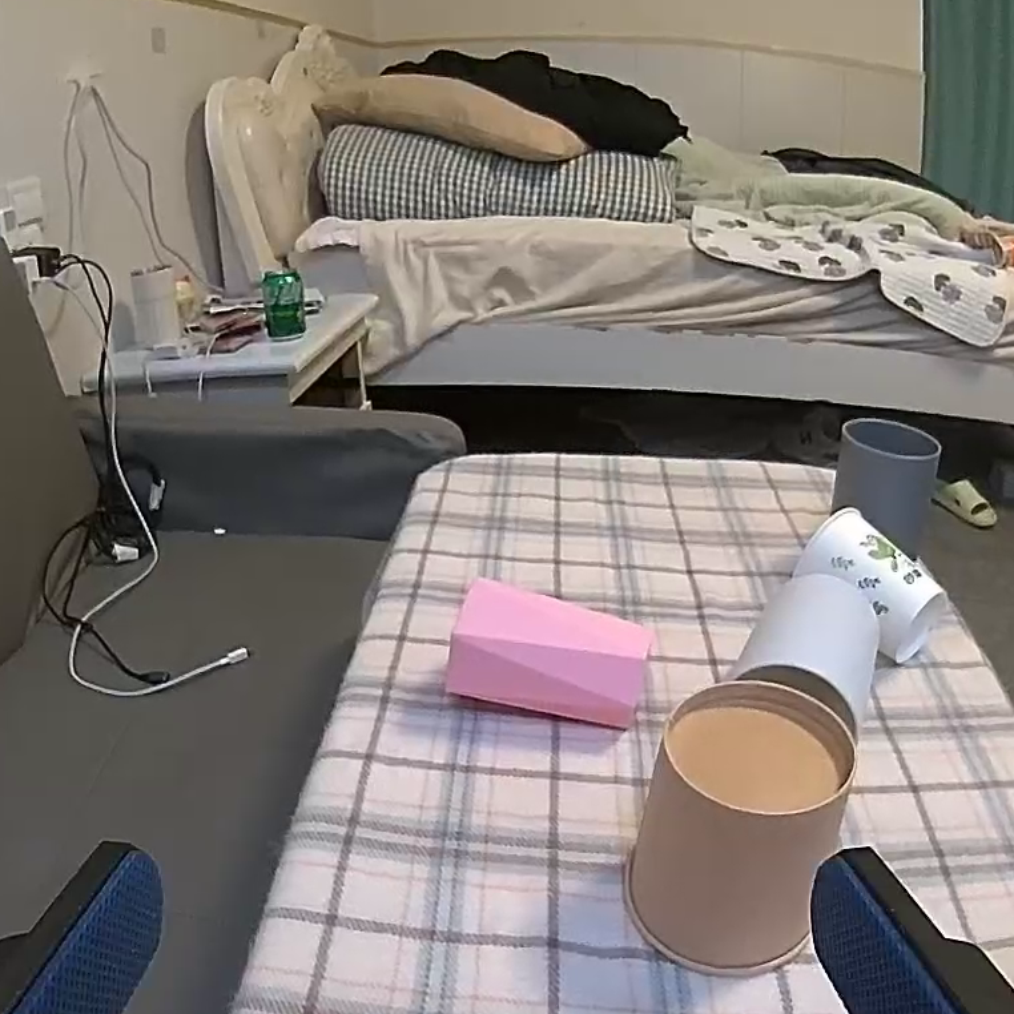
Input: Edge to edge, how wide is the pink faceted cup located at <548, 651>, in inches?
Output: 2 inches.
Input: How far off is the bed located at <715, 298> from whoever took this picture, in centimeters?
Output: 153 centimeters.
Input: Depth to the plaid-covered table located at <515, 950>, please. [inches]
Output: 12 inches.
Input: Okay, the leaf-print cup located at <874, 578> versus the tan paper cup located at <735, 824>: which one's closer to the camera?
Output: The tan paper cup.
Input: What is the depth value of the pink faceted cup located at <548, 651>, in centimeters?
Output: 40 centimeters.
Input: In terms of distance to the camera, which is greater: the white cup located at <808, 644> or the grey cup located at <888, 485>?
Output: The grey cup.
